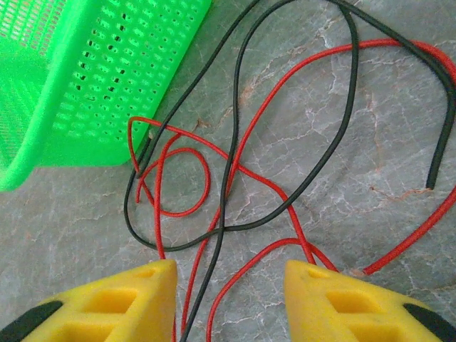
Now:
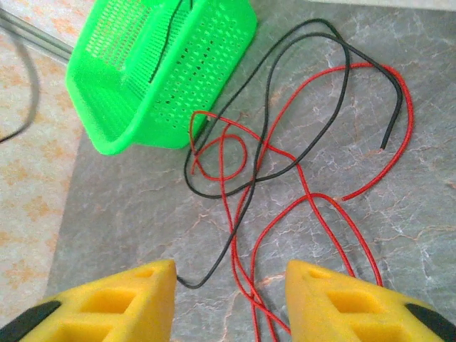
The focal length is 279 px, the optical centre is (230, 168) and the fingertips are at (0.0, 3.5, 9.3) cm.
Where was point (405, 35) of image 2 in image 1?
out of view
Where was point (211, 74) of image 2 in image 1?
[152, 60]
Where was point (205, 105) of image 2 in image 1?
[149, 105]
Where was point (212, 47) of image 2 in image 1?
[149, 18]
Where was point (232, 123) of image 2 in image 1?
[188, 132]
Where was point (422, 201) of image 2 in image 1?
out of view
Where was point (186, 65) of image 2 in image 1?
[108, 48]
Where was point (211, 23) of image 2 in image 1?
out of view
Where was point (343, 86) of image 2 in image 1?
[352, 78]
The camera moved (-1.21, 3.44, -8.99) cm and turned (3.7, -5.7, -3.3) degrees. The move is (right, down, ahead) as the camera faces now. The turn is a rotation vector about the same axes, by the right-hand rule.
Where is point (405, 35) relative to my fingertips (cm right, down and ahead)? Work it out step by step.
Match in image 1: out of view, so can't triangulate
Estimated depth: about 21.5 cm
Right of the camera = (x - centre x) * depth / focal length = (405 - 230) * 21.5 / 279 = 13.5 cm
Down from the camera = (y - centre y) * depth / focal length = (35 - 168) * 21.5 / 279 = -10.2 cm
Offset = (right, down, depth) - fingertips = (13.5, -10.2, 21.5) - (0.0, 3.5, 9.3) = (13.5, -13.7, 12.2) cm
Between the fingers? no
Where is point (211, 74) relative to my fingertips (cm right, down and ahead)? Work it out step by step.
Match in image 1: (152, 60)
Lens distortion: small
Without the rotation = (152, 60) rotated by (-3.7, 5.7, 3.3) degrees = (188, 79)
Disparity in x = 188 - 211 = -23 px
Pixels from centre = 188 - 230 = -42 px
Depth = (focal length * move right - pixels from centre * move ahead) / disparity = (279 * (-1.21) - (-42) * (-8.99)) / (-23) = (-337.59 - 377.58) / (-23) = -715.17 / (-23) = 31.1 cm
Right of the camera = (x - centre x) * depth / focal length = (211 - 230) * 31.1 / 279 = -2.1 cm
Down from the camera = (y - centre y) * depth / focal length = (74 - 168) * 31.1 / 279 = -10.5 cm
Offset = (right, down, depth) - fingertips = (-2.1, -10.5, 31.1) - (0.0, 3.5, 9.3) = (-2.1, -14.0, 21.8) cm
Between the fingers? no
